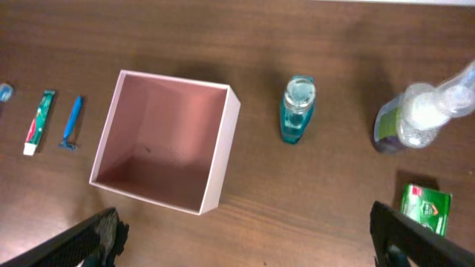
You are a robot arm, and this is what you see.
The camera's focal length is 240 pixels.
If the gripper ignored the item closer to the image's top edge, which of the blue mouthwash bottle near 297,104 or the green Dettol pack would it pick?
the green Dettol pack

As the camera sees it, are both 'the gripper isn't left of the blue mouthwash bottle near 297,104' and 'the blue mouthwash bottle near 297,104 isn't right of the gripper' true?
no

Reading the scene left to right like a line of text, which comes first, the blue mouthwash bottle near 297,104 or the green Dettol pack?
the blue mouthwash bottle

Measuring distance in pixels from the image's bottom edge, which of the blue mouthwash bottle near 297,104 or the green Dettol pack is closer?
the green Dettol pack

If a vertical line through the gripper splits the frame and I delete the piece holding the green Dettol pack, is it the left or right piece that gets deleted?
right

